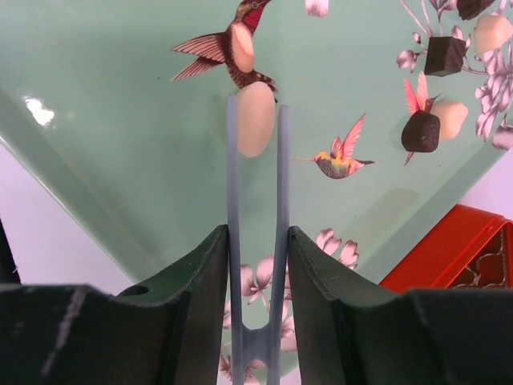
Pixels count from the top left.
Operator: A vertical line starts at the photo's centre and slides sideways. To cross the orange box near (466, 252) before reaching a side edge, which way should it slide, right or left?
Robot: right
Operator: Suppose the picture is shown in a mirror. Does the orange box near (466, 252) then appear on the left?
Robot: yes
